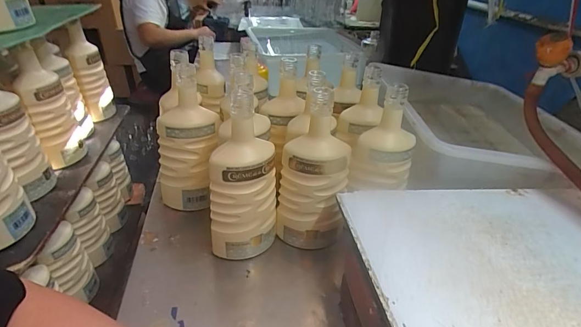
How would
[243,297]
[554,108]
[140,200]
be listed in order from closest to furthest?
[243,297] < [554,108] < [140,200]

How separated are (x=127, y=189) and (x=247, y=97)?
27.67 inches

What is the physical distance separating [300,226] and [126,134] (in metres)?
1.183

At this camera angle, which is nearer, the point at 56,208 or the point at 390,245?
the point at 390,245

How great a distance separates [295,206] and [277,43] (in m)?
0.946

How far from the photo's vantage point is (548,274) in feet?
1.301

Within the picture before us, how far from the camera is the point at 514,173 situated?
0.573 metres

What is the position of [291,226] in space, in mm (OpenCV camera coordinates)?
(1, 101, 557)

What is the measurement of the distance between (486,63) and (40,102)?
3.720 feet

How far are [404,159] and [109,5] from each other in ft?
5.431

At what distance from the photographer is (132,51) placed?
146.2 cm

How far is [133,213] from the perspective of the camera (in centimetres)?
97.6

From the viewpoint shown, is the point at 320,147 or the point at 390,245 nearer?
the point at 390,245

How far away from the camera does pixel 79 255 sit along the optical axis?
0.697m

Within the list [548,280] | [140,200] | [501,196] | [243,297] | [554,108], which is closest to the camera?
[548,280]

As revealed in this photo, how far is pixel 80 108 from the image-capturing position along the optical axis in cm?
72.5

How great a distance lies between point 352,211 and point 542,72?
1.218ft

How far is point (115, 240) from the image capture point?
0.870 meters

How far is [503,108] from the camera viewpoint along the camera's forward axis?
943 millimetres

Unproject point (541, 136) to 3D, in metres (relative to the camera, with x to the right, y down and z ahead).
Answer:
(0.371, -0.040, 0.517)

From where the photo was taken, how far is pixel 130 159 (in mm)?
1292

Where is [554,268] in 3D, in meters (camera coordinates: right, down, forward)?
(0.307, 0.122, 0.406)

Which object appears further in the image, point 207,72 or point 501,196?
point 207,72
